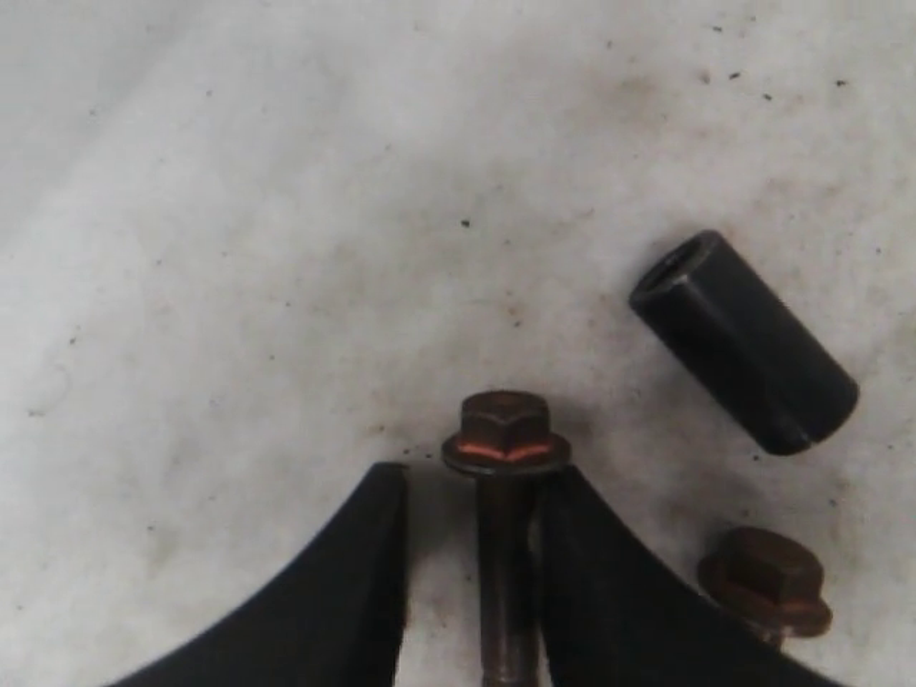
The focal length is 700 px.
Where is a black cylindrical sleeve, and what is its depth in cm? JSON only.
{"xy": [743, 344], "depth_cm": 10.7}
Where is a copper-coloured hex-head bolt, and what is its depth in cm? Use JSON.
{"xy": [505, 557], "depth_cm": 11.2}
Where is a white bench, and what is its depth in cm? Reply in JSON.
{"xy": [258, 215], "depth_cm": 11.9}
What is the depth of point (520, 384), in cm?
12.1
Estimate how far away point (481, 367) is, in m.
0.121
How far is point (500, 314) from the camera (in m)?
0.120
